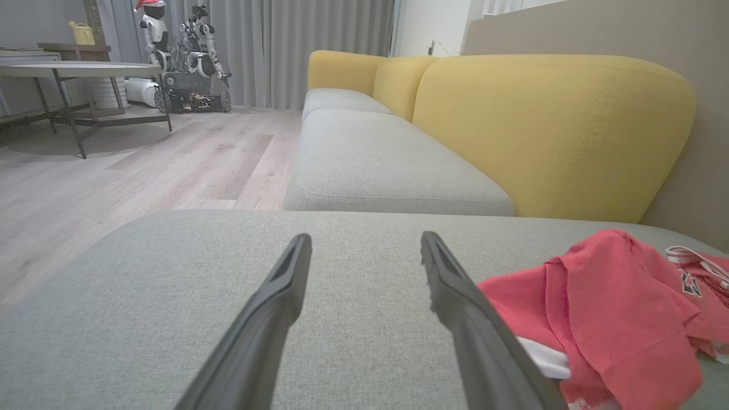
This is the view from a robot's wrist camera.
* **camera-to-point at (429, 59) distance:** 157 cm
* **closer to viewer the point at (192, 147) vs the point at (151, 203):** the point at (151, 203)
* **d_depth(the point at (324, 27), the point at (437, 46)):** 114 cm
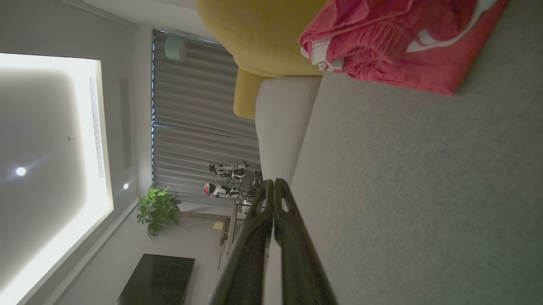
* **camera-to-point at (467, 130) distance:** 12 cm
* **closer to viewer the point at (124, 258) vs the point at (361, 204):** the point at (361, 204)
* **d_depth(the point at (167, 89), the point at (450, 202)):** 340 cm
